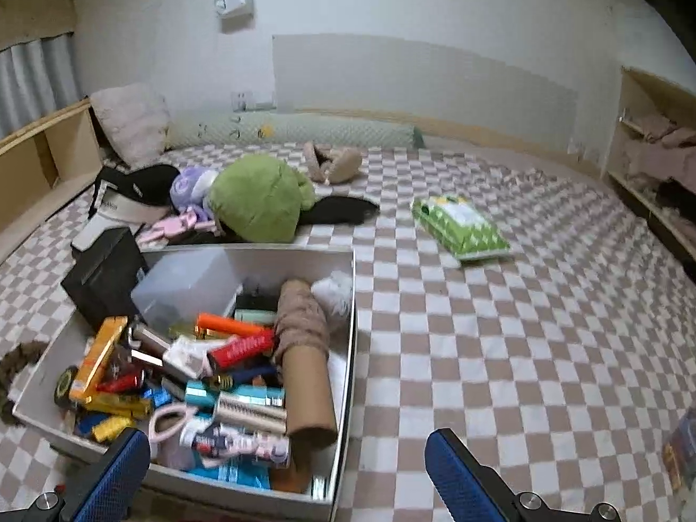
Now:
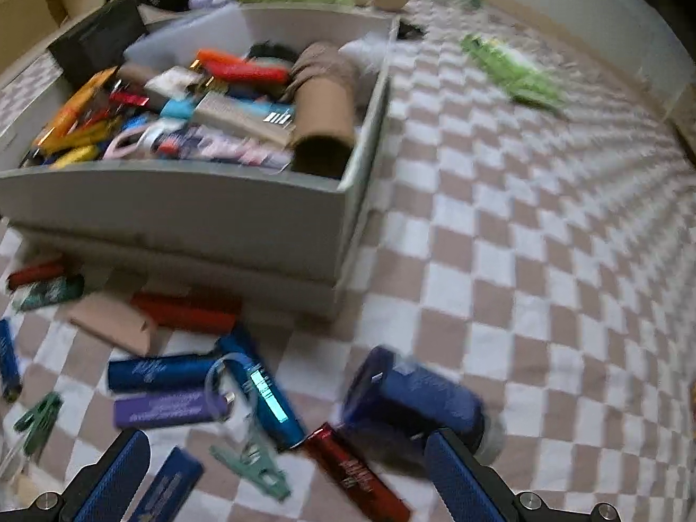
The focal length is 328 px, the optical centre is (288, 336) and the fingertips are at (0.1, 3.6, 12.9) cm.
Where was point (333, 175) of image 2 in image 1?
[317, 449]
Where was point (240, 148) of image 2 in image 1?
[254, 442]
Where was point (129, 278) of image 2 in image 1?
[169, 509]
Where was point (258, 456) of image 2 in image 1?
out of view
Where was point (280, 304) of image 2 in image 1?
out of view
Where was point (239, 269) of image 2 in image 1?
[262, 517]
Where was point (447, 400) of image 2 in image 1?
out of view
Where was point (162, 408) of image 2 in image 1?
out of view
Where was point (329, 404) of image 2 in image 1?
out of view
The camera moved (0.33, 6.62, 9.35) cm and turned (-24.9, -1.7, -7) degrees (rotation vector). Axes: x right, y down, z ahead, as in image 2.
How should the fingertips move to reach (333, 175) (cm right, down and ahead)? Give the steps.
Match in image 1: (317, 449)
Lens distortion: too large to triangulate
Depth by eye ≈ 16.6 cm
Right of the camera ≈ 2.5 cm
Down from the camera ≈ -9.0 cm
Offset = (right, down, depth) − fingertips = (2.5, -9.0, 16.6) − (0.1, 3.6, 12.9) = (2.4, -12.6, 3.7) cm
Between the fingers? no
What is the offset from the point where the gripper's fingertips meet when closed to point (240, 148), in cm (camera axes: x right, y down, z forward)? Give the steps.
Match in image 1: (254, 442)
Lens distortion: too large to triangulate
Depth by eye ≈ 14.4 cm
Right of the camera ≈ -2.4 cm
Down from the camera ≈ -9.5 cm
Offset = (right, down, depth) − fingertips = (-2.4, -9.5, 14.4) − (0.1, 3.6, 12.9) = (-2.5, -13.1, 1.5) cm
Between the fingers? no
